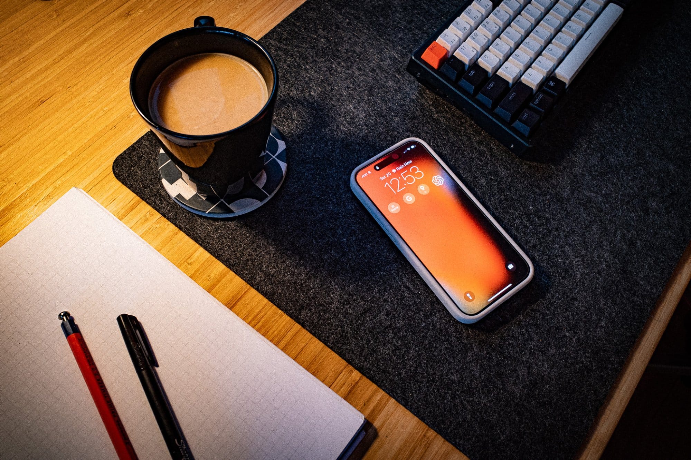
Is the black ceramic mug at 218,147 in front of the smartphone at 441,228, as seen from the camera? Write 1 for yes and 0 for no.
1

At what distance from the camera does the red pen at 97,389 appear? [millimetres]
302 millimetres

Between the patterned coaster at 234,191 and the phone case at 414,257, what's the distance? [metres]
0.137 metres

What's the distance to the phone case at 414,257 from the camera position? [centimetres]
33.4 centimetres

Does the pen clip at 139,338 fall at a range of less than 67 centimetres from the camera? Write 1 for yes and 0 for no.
1

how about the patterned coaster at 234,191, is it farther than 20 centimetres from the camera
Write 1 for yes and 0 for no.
1

